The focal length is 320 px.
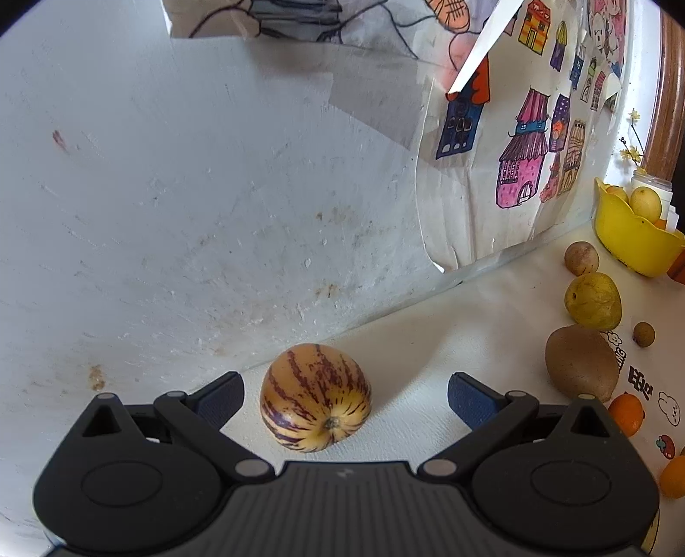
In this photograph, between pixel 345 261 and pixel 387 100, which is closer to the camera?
pixel 387 100

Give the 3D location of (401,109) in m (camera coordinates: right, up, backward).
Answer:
(0.031, 0.091, -0.153)

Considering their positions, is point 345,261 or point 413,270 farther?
point 413,270

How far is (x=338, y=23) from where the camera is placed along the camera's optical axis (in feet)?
0.35

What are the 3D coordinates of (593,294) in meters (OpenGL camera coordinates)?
(0.227, -0.010, -0.224)

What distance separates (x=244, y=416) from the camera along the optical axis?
0.16 meters

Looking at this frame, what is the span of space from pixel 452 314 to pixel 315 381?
6.05 inches

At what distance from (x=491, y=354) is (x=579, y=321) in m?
0.12

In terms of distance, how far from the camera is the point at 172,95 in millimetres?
92

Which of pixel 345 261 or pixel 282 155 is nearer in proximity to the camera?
pixel 282 155

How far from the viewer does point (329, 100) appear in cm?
13.0

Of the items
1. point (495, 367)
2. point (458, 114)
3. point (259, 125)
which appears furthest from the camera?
point (495, 367)

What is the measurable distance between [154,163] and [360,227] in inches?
4.59

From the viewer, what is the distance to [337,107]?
134 millimetres

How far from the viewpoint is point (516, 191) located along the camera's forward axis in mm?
250

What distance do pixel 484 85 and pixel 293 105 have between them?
0.430 ft

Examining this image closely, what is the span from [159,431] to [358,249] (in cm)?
14.7

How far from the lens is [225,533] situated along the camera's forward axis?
0.128ft

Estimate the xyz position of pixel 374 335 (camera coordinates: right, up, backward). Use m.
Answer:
(0.022, -0.040, -0.219)

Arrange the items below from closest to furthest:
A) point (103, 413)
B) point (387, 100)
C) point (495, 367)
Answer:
point (103, 413)
point (387, 100)
point (495, 367)

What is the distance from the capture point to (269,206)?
14.4 centimetres

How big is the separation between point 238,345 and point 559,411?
164 mm

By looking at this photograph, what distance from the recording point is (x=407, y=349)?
8.33 inches
